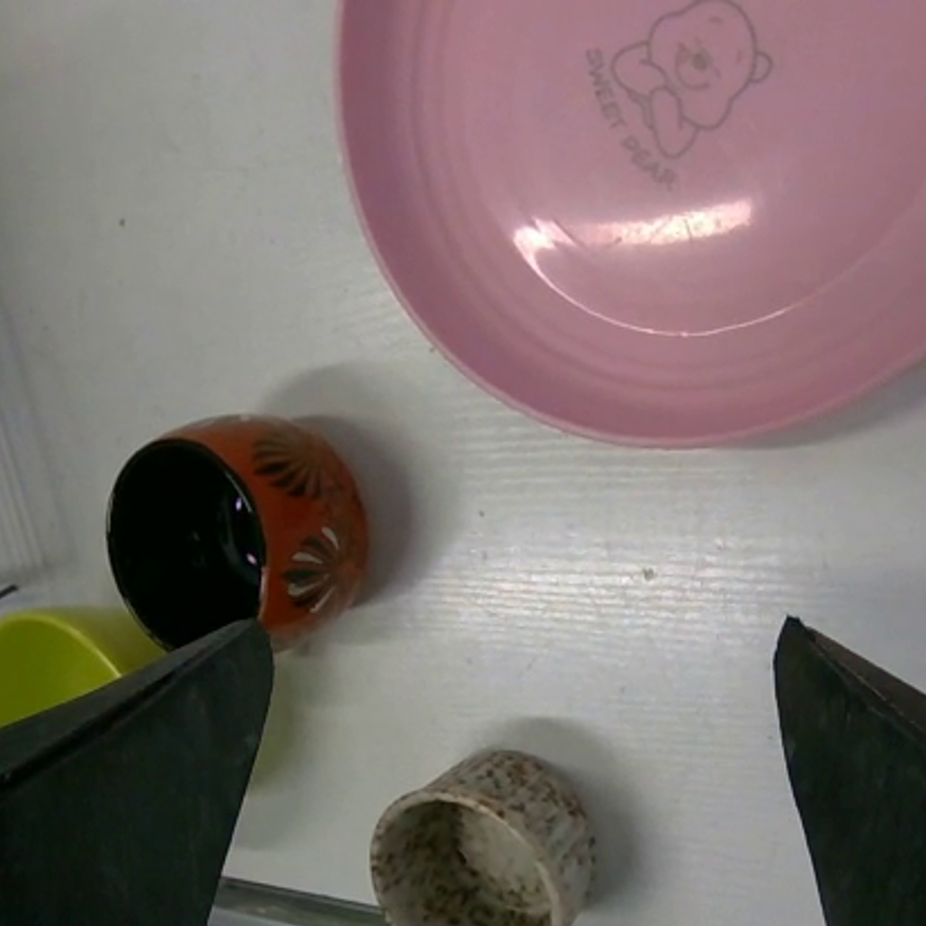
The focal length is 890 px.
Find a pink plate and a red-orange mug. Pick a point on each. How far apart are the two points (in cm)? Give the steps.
Pink plate: at (679, 224), depth ≈ 24.4 cm
Red-orange mug: at (278, 517), depth ≈ 26.7 cm
Gap across the image ≈ 14.3 cm
Depth gap = 26.7 - 24.4 = 2.3 cm
Straight-line distance = √(gap across the image² + depth gap²) = √(14.3² + 2.3²) = 14.5 cm
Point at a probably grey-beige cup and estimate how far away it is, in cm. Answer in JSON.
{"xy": [483, 857], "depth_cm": 31.9}
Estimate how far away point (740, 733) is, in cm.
27.3
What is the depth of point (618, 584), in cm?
28.1
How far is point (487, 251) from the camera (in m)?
0.268
